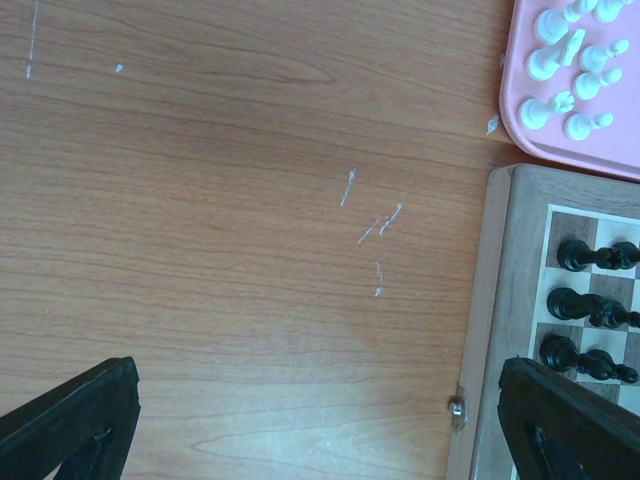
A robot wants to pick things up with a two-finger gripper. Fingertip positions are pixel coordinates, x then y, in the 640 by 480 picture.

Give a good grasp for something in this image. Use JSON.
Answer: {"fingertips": [[545, 229], [620, 277]]}

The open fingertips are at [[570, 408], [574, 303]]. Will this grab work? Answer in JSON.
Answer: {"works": false, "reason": "blocked"}

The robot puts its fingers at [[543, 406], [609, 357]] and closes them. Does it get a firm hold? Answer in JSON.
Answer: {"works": false, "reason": "slips"}

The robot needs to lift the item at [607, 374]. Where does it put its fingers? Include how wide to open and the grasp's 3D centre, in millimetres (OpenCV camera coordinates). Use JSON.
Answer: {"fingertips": [[535, 367], [596, 342]], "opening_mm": 39, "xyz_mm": [133, 60, 206]}

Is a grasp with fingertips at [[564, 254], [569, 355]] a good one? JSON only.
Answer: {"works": false, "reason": "blocked"}

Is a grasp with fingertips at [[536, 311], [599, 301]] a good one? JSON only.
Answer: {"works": true}

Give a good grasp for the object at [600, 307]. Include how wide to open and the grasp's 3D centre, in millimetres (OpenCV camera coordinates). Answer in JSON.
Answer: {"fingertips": [[549, 325], [587, 282]], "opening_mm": 32, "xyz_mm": [134, 33, 206]}

